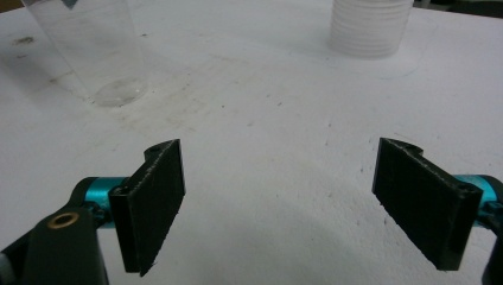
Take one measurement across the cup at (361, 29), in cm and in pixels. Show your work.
Physical size ≈ 6.3 cm
Endpoints: (331, 29), (403, 29)
Size in the image = 403 - 331 = 72 px
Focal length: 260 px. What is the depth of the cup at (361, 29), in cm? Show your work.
Depth = focal length × physical size / size in the image = 260 × 6.3 / 72 = 22.8 cm
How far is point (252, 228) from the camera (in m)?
0.127
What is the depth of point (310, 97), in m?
0.204
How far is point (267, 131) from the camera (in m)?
0.179
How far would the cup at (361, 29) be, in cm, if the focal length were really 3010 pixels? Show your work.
Depth = focal length × physical size / size in the image = 3010 × 6.3 / 72 = 263.4 cm
